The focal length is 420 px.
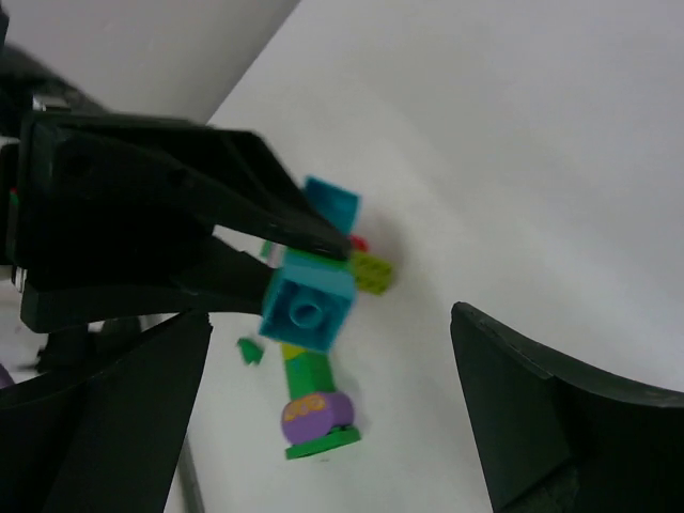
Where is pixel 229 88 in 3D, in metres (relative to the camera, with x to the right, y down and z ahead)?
(-0.203, -0.302, 0.741)

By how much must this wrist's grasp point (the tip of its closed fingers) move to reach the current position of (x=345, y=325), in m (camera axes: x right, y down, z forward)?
(0.007, 0.045, 0.264)

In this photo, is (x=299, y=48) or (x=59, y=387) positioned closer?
(x=59, y=387)

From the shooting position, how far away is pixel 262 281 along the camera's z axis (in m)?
0.212

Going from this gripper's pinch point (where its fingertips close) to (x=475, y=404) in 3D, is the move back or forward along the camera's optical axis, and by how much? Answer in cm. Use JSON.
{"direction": "back", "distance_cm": 2.6}

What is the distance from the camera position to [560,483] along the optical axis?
0.244ft

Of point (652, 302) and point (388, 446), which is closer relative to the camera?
point (652, 302)

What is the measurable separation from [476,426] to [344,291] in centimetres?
7.1

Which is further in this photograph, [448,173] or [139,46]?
[139,46]

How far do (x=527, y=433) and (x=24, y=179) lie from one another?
0.550ft

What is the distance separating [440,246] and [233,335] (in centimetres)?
28.0

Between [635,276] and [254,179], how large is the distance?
254 mm

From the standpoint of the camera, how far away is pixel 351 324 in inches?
16.14

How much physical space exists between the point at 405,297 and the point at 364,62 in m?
0.287

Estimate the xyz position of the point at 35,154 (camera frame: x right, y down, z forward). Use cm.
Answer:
(-10.0, -3.4, 13.6)

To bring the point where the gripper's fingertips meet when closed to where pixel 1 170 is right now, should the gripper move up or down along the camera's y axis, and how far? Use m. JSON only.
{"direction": "up", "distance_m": 0.050}

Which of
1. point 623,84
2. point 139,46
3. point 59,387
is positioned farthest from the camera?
point 139,46

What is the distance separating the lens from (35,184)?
0.141 m

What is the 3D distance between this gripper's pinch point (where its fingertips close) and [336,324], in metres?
0.032

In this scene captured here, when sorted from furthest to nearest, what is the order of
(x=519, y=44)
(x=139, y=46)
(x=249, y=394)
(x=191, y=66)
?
(x=191, y=66)
(x=139, y=46)
(x=249, y=394)
(x=519, y=44)

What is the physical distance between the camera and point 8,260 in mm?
160

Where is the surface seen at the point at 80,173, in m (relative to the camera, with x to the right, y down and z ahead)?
(-0.087, -0.028, 0.138)

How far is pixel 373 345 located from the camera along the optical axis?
1.274 feet

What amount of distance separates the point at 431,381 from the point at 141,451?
0.917 ft

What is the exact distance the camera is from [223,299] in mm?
191

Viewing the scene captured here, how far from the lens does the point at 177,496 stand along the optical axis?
1.640ft

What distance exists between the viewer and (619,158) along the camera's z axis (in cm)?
30.0
